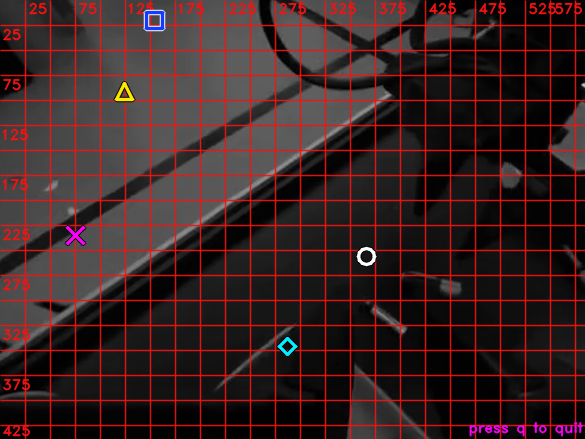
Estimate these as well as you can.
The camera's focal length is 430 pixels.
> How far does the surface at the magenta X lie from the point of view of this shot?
153.7 cm
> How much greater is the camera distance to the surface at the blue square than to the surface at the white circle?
203.2 cm
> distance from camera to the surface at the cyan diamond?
7.2 cm
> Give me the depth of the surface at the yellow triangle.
203.9 cm
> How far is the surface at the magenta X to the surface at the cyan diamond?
163.6 cm
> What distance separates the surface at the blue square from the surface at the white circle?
244.8 cm
